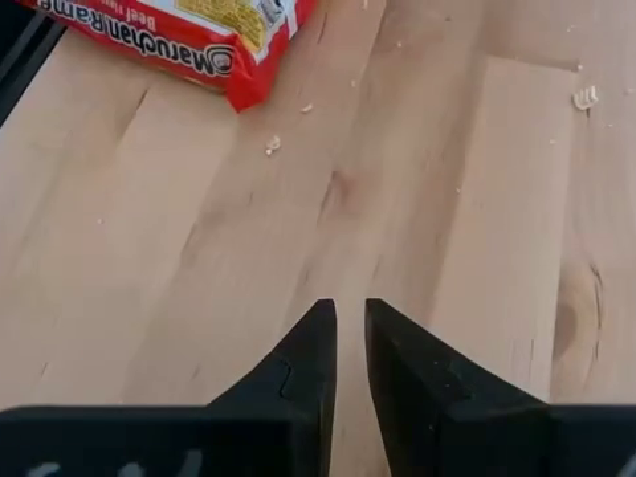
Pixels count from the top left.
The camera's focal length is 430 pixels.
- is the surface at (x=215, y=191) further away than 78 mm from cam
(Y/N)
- Y.
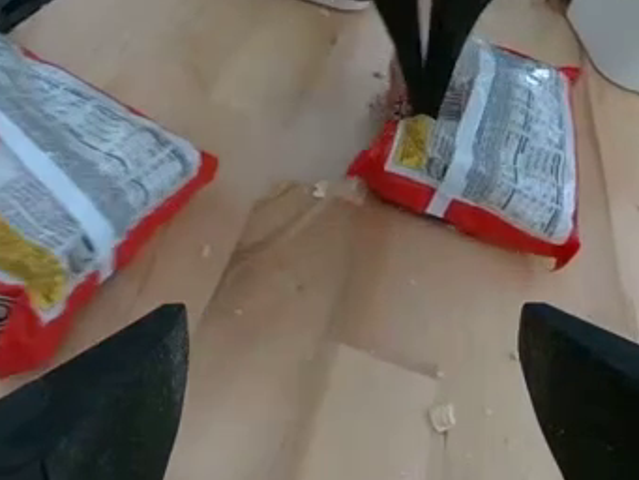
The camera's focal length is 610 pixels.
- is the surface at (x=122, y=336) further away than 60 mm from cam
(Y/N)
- Y.
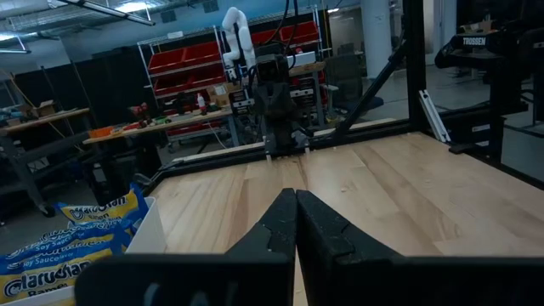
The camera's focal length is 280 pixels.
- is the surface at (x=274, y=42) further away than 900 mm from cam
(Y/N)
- N.
